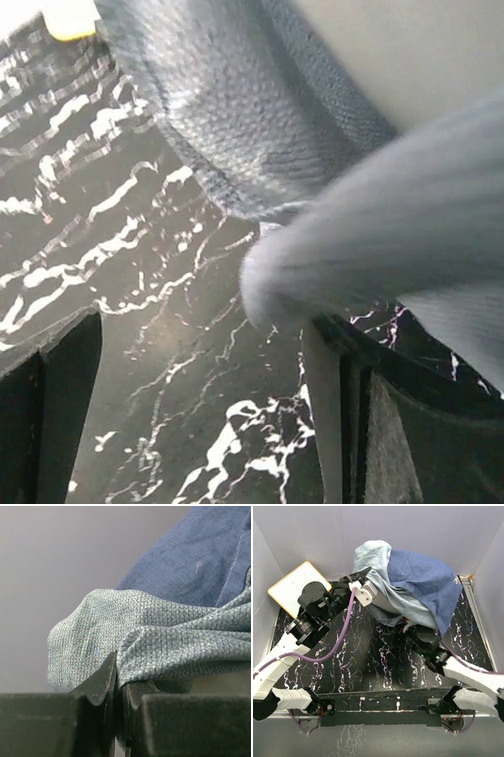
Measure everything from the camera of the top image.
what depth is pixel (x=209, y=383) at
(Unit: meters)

about 0.341 m

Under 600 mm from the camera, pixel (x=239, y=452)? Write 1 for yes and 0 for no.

1

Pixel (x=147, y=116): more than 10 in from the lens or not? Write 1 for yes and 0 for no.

1

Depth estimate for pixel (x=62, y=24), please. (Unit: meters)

about 0.565 m

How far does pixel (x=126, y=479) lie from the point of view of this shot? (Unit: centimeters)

about 31.1 cm

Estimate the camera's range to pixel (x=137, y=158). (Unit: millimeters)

about 475 mm

